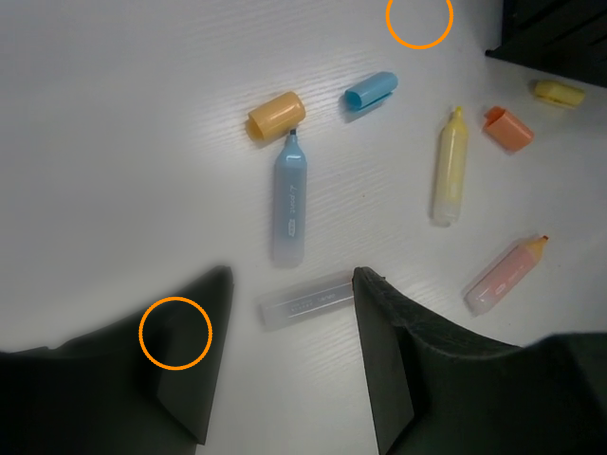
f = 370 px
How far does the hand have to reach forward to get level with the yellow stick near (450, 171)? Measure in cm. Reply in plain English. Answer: The forward offset of the yellow stick near (450, 171) from the gripper's fingertips along the approach axis is 16.2 cm.
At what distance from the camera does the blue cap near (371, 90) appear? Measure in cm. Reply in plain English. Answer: The distance from the camera to the blue cap near (371, 90) comes out to 29.2 cm.
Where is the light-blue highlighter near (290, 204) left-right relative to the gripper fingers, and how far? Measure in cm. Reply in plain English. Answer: The left-right offset of the light-blue highlighter near (290, 204) with respect to the end effector is 0.6 cm to the left.
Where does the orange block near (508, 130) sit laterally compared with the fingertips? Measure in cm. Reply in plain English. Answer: Compared with the fingertips, the orange block near (508, 130) sits off to the side by 19.0 cm to the right.
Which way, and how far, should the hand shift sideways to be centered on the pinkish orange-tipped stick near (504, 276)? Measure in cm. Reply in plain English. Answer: Lining my fingers up with the pinkish orange-tipped stick near (504, 276) takes a sideways move of 18.5 cm to the right.
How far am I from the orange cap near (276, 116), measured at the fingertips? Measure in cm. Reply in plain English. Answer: Right now, the orange cap near (276, 116) is 16.1 cm from the gripper tips.
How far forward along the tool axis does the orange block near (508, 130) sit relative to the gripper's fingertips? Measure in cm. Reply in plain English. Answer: Moving straight along its axis, the tool tip reaches the level of the orange block near (508, 130) after 20.0 cm.
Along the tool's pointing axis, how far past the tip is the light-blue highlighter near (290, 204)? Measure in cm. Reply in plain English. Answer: The forward offset of the light-blue highlighter near (290, 204) from the gripper's fingertips along the approach axis is 11.3 cm.
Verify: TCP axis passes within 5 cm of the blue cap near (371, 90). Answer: no
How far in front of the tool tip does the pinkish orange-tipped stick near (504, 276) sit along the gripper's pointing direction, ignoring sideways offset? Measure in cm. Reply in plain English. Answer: In the pointing direction, the distance still to close between the jaws and the pinkish orange-tipped stick near (504, 276) is 9.7 cm.
